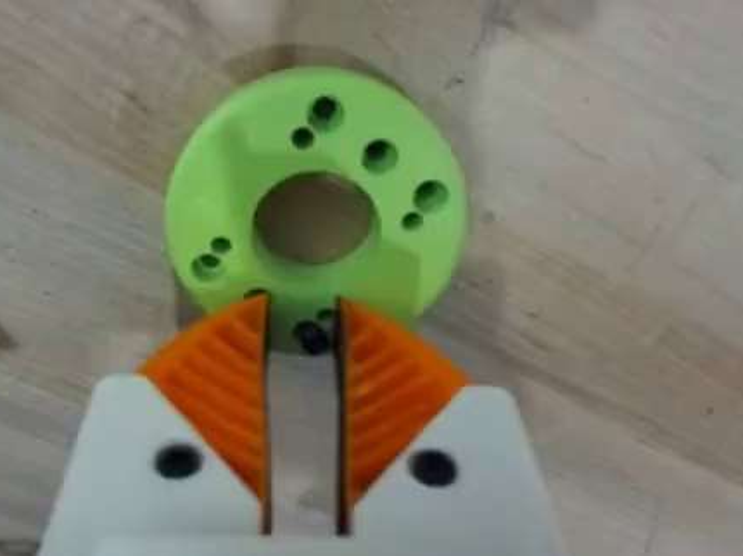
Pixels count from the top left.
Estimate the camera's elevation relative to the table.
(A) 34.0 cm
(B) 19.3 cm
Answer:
B
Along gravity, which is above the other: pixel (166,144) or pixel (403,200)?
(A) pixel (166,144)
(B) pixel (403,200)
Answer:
B
